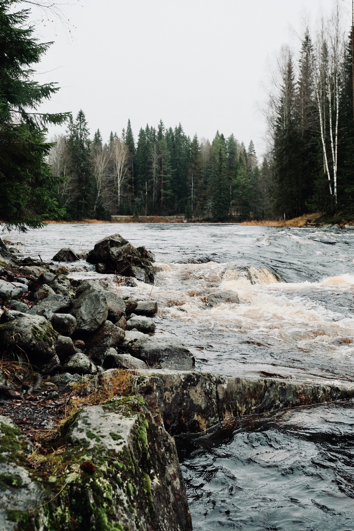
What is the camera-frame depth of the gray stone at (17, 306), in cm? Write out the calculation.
Edges: (4, 303), (28, 309)
True size across the view ~ 35.7 cm
Apparent size = sqrt((28 - 4)**2 + (309 - 303)**2) = 25 px
Focal length ~ 350 px
Distance from the camera = focal length * true size / apparent size = 350 * 35.7 / 25 = 499.8 cm
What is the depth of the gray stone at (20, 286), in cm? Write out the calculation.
Edges: (12, 281), (27, 292)
True size across the view ~ 32.8 cm
Apparent size = sqrt((27 - 12)**2 + (292 - 281)**2) = 19 px
Distance from the camera = focal length * true size / apparent size = 350 * 32.8 / 19 = 604.2 cm
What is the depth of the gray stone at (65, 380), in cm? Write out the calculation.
Edges: (51, 382), (80, 376)
True size across the view ~ 32.2 cm
Apparent size = sqrt((80 - 51)**2 + (382 - 376)**2) = 30 px
Distance from the camera = focal length * true size / apparent size = 350 * 32.2 / 30 = 375.7 cm
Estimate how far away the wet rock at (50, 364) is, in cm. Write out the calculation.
Edges: (38, 370), (60, 361)
True size across the view ~ 26.0 cm
Apparent size = sqrt((60 - 38)**2 + (370 - 361)**2) = 24 px
Distance from the camera = focal length * true size / apparent size = 350 * 26.0 / 24 = 379.2 cm
